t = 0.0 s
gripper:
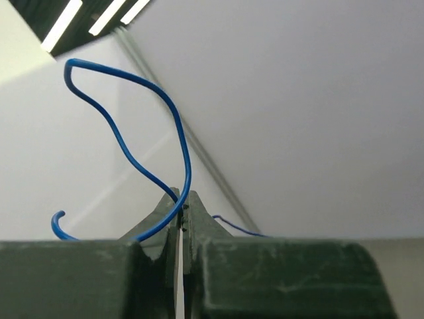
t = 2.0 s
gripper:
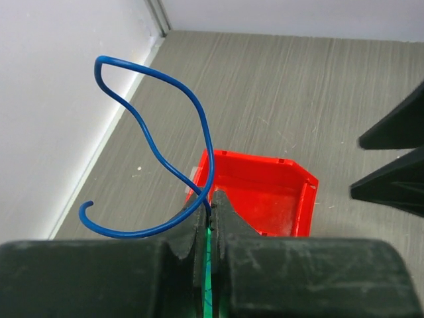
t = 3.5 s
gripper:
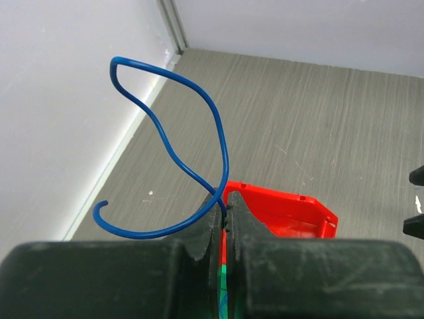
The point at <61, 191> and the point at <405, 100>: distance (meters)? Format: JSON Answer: {"value_m": 0.669}
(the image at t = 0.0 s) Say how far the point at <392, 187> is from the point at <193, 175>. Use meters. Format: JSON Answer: {"value_m": 0.580}
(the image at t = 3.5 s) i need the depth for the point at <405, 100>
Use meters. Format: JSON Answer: {"value_m": 0.534}
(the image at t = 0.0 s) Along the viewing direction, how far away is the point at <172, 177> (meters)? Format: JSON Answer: {"value_m": 0.923}
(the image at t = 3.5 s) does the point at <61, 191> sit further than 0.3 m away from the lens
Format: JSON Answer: {"value": true}
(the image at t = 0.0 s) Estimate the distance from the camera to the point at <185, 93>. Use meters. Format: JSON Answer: {"value_m": 0.934}
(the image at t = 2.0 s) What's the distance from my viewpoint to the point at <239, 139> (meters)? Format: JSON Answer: {"value_m": 0.546}
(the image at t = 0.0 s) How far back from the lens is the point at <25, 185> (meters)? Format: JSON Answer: {"value_m": 0.599}
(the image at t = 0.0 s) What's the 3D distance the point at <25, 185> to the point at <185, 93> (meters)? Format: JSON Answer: {"value_m": 0.544}
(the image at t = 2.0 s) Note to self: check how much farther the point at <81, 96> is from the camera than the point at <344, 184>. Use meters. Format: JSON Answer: {"value_m": 0.109}
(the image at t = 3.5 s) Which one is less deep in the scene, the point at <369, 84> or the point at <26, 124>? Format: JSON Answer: {"value": "point at <26, 124>"}
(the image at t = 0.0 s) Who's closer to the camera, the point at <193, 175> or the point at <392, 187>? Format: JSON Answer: {"value": "point at <392, 187>"}
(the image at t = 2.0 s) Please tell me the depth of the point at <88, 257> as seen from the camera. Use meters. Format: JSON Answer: {"value_m": 0.033}
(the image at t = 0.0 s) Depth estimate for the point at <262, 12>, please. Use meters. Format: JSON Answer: {"value_m": 0.708}
